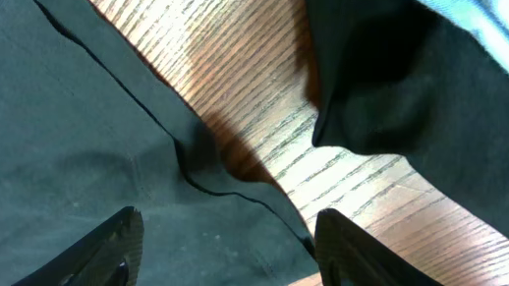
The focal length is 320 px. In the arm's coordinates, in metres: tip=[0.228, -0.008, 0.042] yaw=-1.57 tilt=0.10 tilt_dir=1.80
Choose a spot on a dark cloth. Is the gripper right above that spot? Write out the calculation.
Dark cloth: pixel (61, 140)
Going straight down, the gripper lands at: (240, 136)
Offset right in the image ≈ -0.084 m
Offset up in the image ≈ -0.006 m
Image right, in the arm's axes = (cos(yaw), sin(yaw)) = (cos(-1.57), sin(-1.57)) = (0.001, -1.000)
Image up, in the arm's axes = (-sin(yaw), cos(yaw)) = (1.000, 0.001)
Move = offset right × image right + offset up × image up = -0.084 × (0.001, -1.000) + (-0.006) × (1.000, 0.001) = (-0.006, 0.084) m
Goal = tip + move = (0.228, -0.008) + (-0.006, 0.084) = (0.222, 0.076) m
Distance to move = √((-0.006)² + 0.084²) = 0.084 m
Lined up (within 0.02 m)? 0.084 ≥ 0.02, so no
